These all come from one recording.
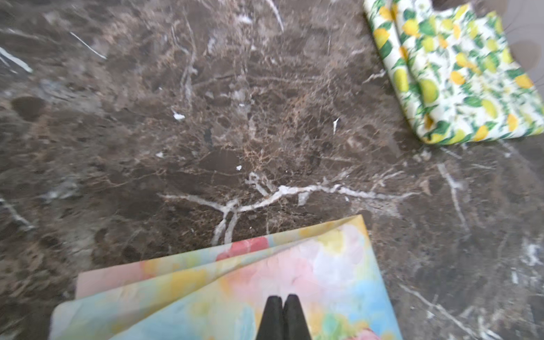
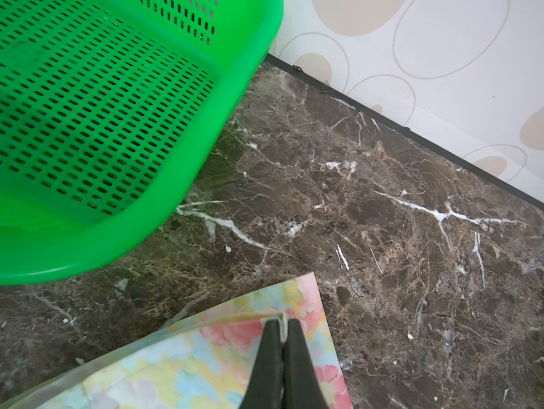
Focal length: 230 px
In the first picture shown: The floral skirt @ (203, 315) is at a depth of 12.3 centimetres.
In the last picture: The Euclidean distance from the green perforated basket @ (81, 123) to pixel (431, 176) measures 39.9 centimetres.
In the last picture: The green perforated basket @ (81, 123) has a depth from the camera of 19.9 centimetres.
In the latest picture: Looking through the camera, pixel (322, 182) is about 25.9 centimetres away.
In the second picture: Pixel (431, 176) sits 31.1 centimetres from the camera.
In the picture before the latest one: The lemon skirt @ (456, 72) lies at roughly 28.1 centimetres from the camera.
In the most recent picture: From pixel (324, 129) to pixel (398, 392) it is 26.8 centimetres.
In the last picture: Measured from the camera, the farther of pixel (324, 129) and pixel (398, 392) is pixel (324, 129).
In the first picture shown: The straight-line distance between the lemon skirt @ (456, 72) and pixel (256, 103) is 25.9 centimetres.
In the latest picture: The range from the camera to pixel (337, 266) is 23.4 centimetres.
